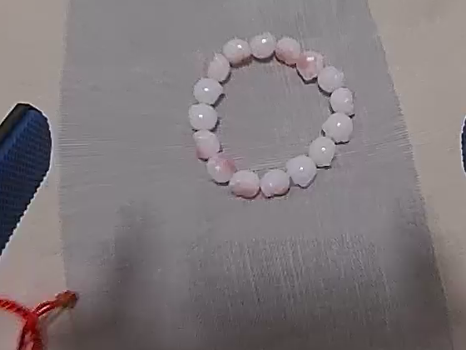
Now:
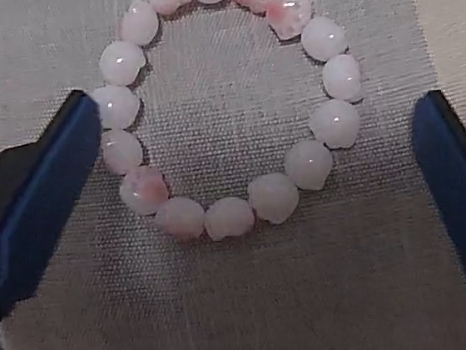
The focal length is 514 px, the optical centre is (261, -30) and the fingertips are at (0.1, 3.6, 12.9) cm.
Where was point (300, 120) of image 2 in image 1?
[317, 127]
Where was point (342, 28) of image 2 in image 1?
[342, 73]
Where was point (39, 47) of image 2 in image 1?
[148, 81]
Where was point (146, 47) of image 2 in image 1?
[222, 83]
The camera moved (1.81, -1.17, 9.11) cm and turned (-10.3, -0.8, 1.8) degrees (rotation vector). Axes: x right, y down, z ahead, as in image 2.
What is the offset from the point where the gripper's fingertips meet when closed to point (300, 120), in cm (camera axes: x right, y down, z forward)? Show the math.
Same point in image 1: (317, 127)
Lens distortion: small
Corrected for the turn = (317, 127) rotated by (10.3, 0.8, -1.8) degrees = (325, 29)
Parallax in y = 29 − 120 = -91 px
Pixels from centre = 29 − (-30) = 59 px
Depth = (focal length × move down − pixels from centre × move ahead) / parallax = (514 × (-1.17) − 59 × 9.11) / (-91) = (-601.38 − 537.49) / (-91) = -1138.87 / (-91) = 12.5 cm
Right of the camera ≈ 1.0 cm
Down from the camera ≈ 3.8 cm
Offset = (right, down, depth) − fingertips = (1.0, 3.8, 12.5) − (0.1, 3.6, 12.9) = (0.9, 0.2, -0.4) cm
Between the fingers? yes
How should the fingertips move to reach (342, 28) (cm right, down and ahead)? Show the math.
Same point in image 1: (342, 73)
Lens distortion: small
Corrected for the turn = (342, 73) rotated by (10.3, 0.8, -1.8) degrees = (349, -23)
Parallax in y = -23 − 28 = -51 px
Pixels from centre = -23 − (-30) = 7 px
Depth = (focal length × move down − pixels from centre × move ahead) / parallax = (514 × (-1.17) − 7 × 9.11) / (-51) = (-601.38 − 63.77) / (-51) = -665.15 / (-51) = 13.0 cm
Right of the camera = (x − centre x) × depth / focal length = (342 − 261) × 13.0 / 514 = 2.0 cm
Down from the camera = (y − centre y) × depth / focal length = (28 − (-30)) × 13.0 / 514 = 1.5 cm
Offset = (right, down, depth) − fingertips = (2.0, 1.5, 13.0) − (0.1, 3.6, 12.9) = (1.9, -2.1, 0.1) cm
Between the fingers? no
